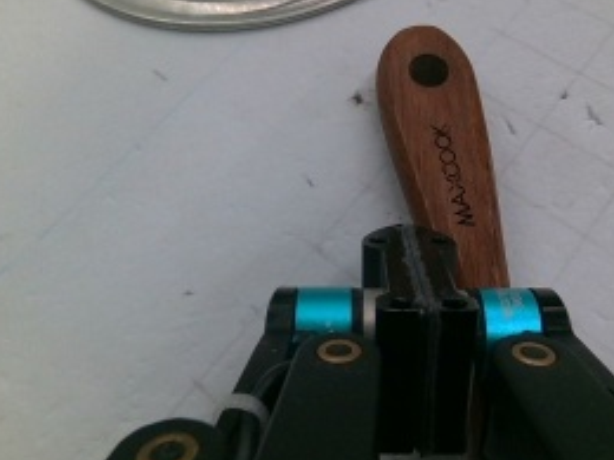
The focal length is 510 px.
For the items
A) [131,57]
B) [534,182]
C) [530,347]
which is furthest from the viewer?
[131,57]

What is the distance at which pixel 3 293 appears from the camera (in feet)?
0.422

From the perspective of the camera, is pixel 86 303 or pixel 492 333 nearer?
pixel 492 333

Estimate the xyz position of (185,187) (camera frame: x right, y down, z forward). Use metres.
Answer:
(-0.030, -0.011, 0.133)

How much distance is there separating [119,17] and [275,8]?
0.160ft

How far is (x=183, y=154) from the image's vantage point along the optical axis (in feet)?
0.451

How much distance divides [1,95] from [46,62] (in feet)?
0.051

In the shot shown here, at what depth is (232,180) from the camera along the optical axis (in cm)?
13.2

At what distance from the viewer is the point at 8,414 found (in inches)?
4.56

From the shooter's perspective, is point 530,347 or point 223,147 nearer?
point 530,347

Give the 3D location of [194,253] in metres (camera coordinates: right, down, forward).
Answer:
(-0.026, 0.006, 0.125)

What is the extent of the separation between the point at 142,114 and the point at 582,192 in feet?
0.378

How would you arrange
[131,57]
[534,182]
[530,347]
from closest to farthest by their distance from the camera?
[530,347] → [534,182] → [131,57]

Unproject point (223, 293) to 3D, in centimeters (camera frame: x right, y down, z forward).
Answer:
(-1.9, 1.5, 11.9)

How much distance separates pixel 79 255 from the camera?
130mm

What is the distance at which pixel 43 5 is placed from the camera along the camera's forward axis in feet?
0.556

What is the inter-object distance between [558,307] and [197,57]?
0.120 meters

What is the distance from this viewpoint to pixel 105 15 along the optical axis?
164mm

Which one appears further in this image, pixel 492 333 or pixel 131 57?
pixel 131 57

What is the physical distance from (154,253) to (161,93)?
4.9cm

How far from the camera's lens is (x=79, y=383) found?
4.57 inches

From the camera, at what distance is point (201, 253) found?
0.125 m

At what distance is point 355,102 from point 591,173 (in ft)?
0.202
